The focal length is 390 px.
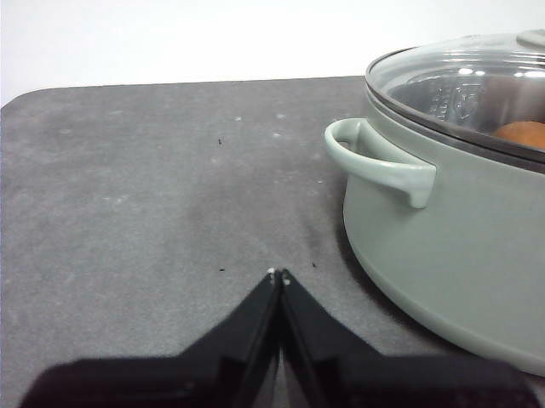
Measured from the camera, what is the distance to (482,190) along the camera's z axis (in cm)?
18.0

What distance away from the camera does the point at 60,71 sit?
0.690 meters

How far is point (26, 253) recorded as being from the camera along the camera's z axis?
322 millimetres

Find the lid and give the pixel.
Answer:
(460, 86)

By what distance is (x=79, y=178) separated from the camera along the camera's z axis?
16.70 inches

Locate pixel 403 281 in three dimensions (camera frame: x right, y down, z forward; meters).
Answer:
(0.076, 0.047, 0.236)

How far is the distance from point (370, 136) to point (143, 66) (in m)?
0.596

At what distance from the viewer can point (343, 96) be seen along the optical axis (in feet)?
2.120

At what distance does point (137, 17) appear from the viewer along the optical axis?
2.171 feet

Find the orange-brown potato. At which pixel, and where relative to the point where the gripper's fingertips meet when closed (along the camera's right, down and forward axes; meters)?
(523,133), offset (0.166, -0.075, 0.131)

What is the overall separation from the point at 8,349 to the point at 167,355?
10.3 centimetres

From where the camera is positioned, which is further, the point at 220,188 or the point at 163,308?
the point at 220,188

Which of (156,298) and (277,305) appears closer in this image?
(277,305)

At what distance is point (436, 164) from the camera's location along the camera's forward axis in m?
0.192

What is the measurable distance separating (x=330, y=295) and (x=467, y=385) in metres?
0.234

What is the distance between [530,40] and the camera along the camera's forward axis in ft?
0.764

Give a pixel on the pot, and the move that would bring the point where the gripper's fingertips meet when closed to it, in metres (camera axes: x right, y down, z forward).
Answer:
(443, 229), offset (0.085, -0.014, 0.069)

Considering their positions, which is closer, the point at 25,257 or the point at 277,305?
the point at 277,305

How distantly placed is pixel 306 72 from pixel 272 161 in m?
0.358

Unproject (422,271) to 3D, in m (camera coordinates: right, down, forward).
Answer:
(0.082, 0.038, 0.222)
